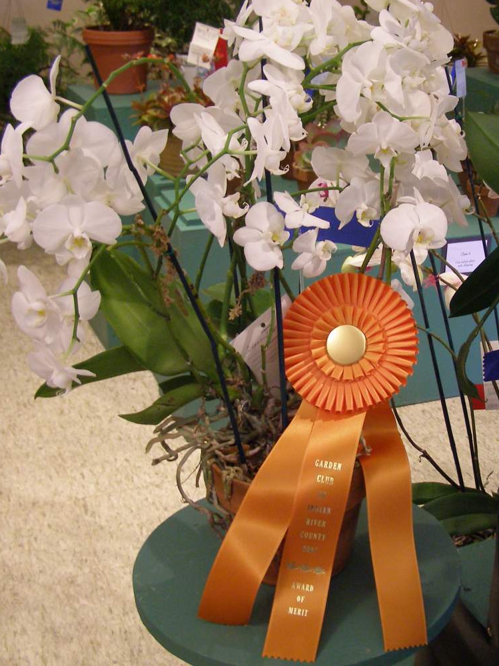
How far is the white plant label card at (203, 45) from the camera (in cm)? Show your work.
Edge pixels: (208, 25), (196, 67)
Actual span ≈ 13.3 cm
Span in the image = √((208 − 196)² + (67 − 25)²) = 44 px
Focal length ≈ 840 px
Depth = focal length × actual span / span in the image = 840 × 13.3 / 44 = 253.9 cm
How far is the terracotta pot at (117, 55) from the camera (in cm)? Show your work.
Edge pixels: (82, 35), (153, 35)
Actual span ≈ 25.5 cm
Span in the image = 153 − 82 = 71 px
Depth = focal length × actual span / span in the image = 840 × 25.5 / 71 = 301.7 cm
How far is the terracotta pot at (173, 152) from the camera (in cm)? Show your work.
Edge pixels: (171, 133), (171, 175)
Actual span ≈ 12.9 cm
Span in the image = 175 − 133 = 42 px
Depth = focal length × actual span / span in the image = 840 × 12.9 / 42 = 258.0 cm
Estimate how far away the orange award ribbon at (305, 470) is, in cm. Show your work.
Edge pixels: (302, 290), (314, 660)
Actual span ≈ 34.5 cm
Span in the image = √((314 − 302)² + (660 − 290)²) = 370 px
Depth = focal length × actual span / span in the image = 840 × 34.5 / 370 = 78.3 cm
